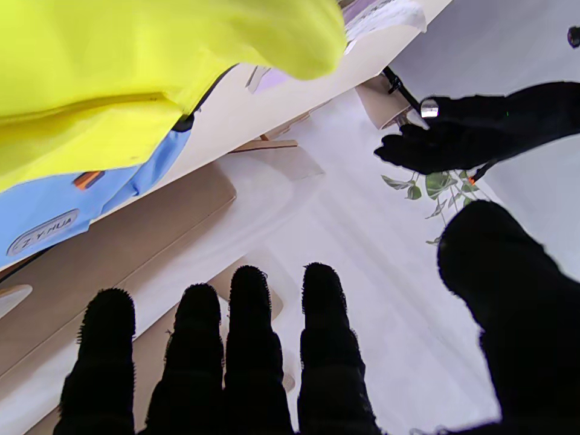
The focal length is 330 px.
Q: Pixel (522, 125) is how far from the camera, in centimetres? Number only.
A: 30.3
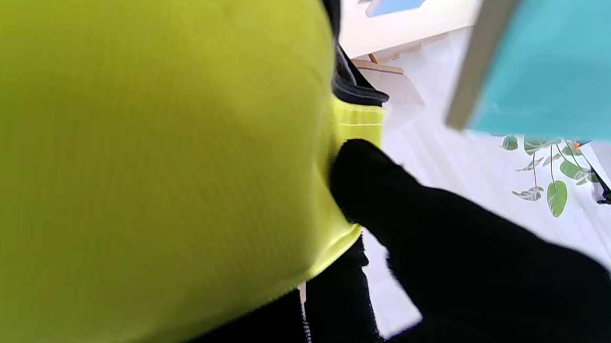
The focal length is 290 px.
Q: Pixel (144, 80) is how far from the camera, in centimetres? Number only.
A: 6.2
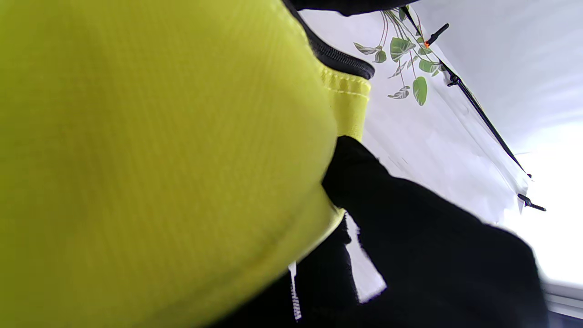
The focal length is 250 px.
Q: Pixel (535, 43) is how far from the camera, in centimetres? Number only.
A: 74.1
